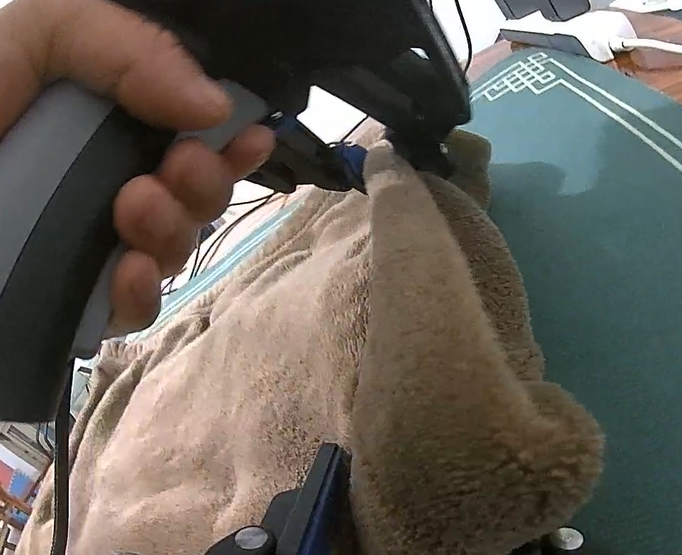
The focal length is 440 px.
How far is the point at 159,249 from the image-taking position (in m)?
0.12

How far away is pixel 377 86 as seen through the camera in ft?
0.52

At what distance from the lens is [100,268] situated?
0.11 metres

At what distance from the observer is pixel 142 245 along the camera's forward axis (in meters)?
0.12

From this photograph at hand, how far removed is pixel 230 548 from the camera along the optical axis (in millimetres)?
75

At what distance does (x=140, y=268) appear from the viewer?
0.12m

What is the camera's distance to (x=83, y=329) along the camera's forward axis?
0.359 feet
